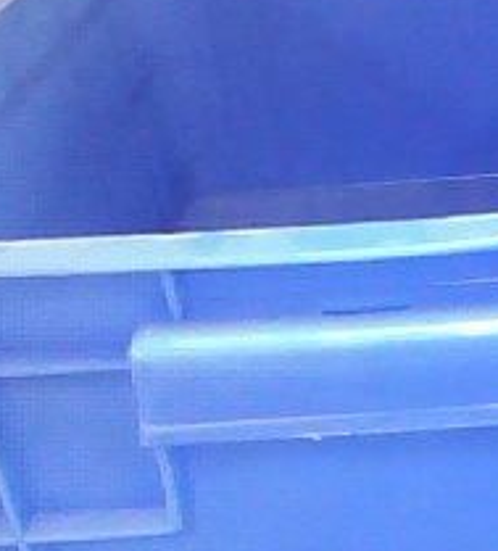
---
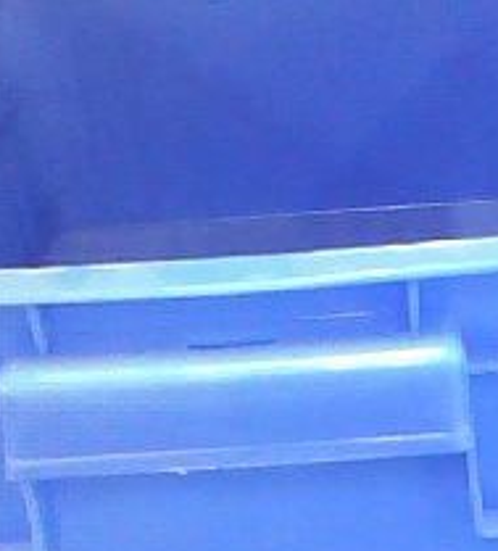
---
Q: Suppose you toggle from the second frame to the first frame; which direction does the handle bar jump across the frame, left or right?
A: Right
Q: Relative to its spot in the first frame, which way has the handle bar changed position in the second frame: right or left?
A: Left
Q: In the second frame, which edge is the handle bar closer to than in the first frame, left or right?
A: Left
